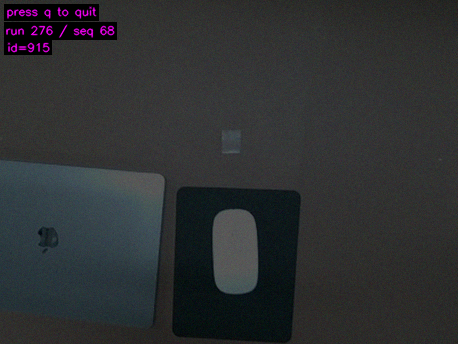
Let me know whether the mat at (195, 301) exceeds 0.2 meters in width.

No.

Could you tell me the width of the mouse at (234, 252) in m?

About 0.060 meters.

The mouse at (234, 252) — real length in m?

About 0.114 meters.

